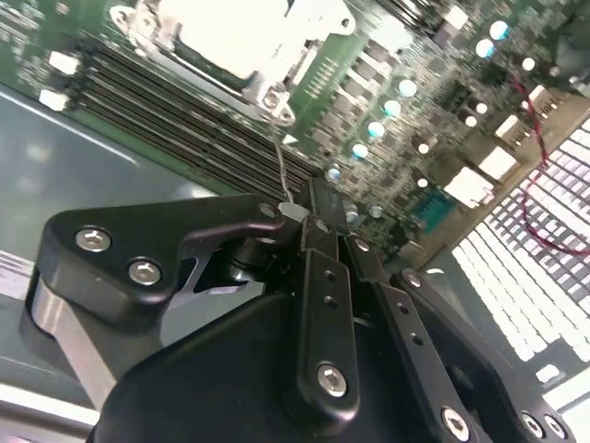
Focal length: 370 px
Need the farther of the spot at (523, 313) and the spot at (480, 145) from the camera.

The spot at (480, 145)

Could you estimate how far the spot at (532, 145) is from the camera? A rough figure will do.

194 mm

Find the distance between the spot at (71, 360) and the camera. A rough figure will do.

72 mm

Would you say the spot at (450, 33) lies more than 80 mm from where the camera is?

Yes

What depth does the camera see the spot at (43, 197) at? A rough figure will do.

219 mm

How far does the spot at (313, 107) lie from the point of view of this shot? A rough figure will do.

203 mm

Taking depth into account, what's the distance between the spot at (313, 107) and the spot at (43, 197)? A rough figure will do.

171 mm

In three-dimensional space, how far apart are the spot at (71, 360) and the spot at (480, 145)? A rough figure will do.

208 mm

